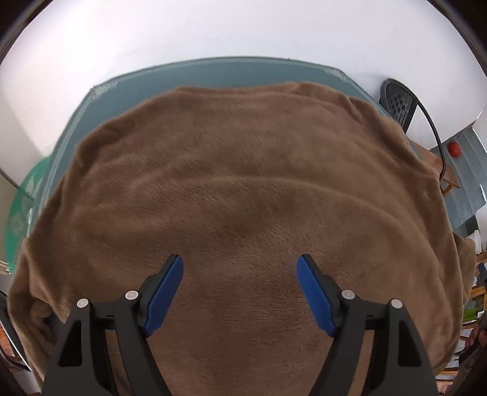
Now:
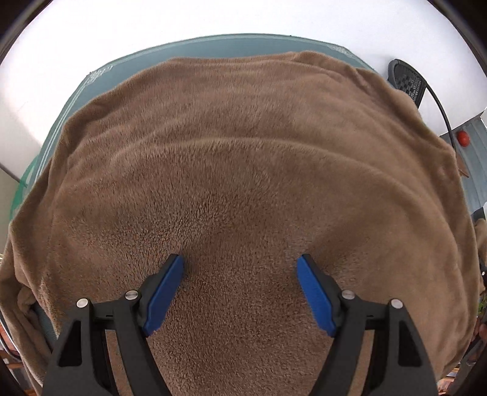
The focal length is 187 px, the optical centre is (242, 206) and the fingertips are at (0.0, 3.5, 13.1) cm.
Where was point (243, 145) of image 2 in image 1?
[250, 185]
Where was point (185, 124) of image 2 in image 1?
[197, 160]
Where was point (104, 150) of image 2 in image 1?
[120, 178]
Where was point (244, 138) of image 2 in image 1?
[250, 177]
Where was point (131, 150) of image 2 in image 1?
[149, 181]
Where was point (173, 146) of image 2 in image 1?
[190, 182]
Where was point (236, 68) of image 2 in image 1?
[240, 101]
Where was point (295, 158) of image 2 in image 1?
[293, 196]
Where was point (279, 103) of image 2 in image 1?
[280, 139]
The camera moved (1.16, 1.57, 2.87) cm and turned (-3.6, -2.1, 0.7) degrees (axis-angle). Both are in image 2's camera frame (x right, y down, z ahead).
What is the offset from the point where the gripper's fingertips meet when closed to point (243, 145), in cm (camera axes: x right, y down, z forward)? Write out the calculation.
Same point in image 1: (250, 185)
Lens distortion: small
Without the rotation = (250, 185) rotated by (3.6, 2.1, -0.7) degrees = (257, 173)
Parallax in y = 173 - 145 = 28 px
Pixels from centre = 173 - 206 = -33 px
Depth = (focal length * move down - pixels from centre * move ahead) / parallax = (187 * 1.57 - (-33) * 2.87) / 28 = (293.59 - (-94.71)) / 28 = 388.3 / 28 = 13.9 cm
Right of the camera ≈ 0.1 cm
Down from the camera ≈ -4.7 cm
From the fingertips = (right, down, depth) - fingertips = (0.1, -4.7, 13.9) - (0.0, 3.5, 13.1) = (0.1, -8.2, 0.8) cm
If I closed now, would that point be between the fingertips? no
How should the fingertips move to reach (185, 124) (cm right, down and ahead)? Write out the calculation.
Same point in image 1: (197, 160)
Lens distortion: too large to triangulate
Depth by eye ≈ 14.7 cm
Right of the camera ≈ -5.0 cm
Down from the camera ≈ -7.1 cm
From the fingertips = (right, down, depth) - fingertips = (-5.0, -7.1, 14.7) - (0.0, 3.5, 13.1) = (-5.0, -10.6, 1.6) cm
If I closed now, would that point be between the fingertips? no
